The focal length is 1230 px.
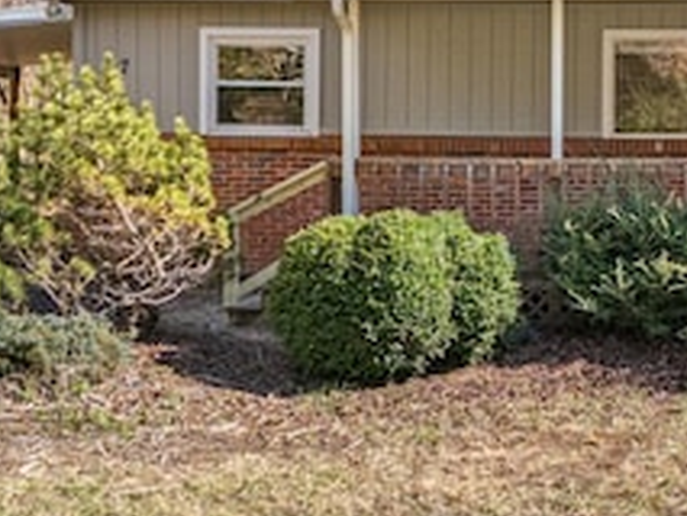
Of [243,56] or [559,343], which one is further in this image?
[243,56]

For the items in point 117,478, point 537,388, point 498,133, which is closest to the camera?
point 117,478

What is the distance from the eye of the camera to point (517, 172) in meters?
9.47

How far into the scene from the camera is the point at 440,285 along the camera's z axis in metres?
7.74

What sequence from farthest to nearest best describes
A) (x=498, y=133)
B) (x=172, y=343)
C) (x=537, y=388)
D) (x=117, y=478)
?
(x=498, y=133)
(x=172, y=343)
(x=537, y=388)
(x=117, y=478)

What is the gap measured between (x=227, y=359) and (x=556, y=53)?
11.3 feet

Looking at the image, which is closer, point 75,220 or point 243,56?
point 75,220

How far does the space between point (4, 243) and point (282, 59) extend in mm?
4064

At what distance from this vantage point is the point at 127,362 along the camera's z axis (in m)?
8.03

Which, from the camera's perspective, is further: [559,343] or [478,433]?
[559,343]

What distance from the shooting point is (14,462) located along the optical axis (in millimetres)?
6478

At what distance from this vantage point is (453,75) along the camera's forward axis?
11216mm

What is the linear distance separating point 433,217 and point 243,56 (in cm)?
409

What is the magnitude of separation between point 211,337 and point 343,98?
2.53 m

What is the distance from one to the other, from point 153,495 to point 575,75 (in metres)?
6.46

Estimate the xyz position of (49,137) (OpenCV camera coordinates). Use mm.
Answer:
(-1808, -773, 8200)

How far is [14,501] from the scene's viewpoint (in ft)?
19.3

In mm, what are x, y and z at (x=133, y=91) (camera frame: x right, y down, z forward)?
(-1883, -1542, 11818)

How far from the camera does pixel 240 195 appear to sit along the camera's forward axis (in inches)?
450

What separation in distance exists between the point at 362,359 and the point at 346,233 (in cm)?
80

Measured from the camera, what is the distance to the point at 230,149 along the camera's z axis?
1144 centimetres

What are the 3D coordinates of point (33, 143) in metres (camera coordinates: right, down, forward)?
(-1.91, -0.73, 8.24)

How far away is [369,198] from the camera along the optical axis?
10.0m
